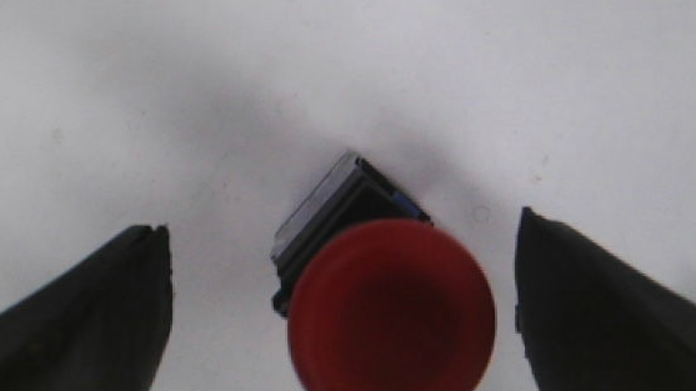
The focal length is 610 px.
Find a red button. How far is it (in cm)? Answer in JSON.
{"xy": [390, 324], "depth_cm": 11.4}
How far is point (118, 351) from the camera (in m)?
0.094
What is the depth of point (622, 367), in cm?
8.3
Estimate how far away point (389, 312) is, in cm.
11.4
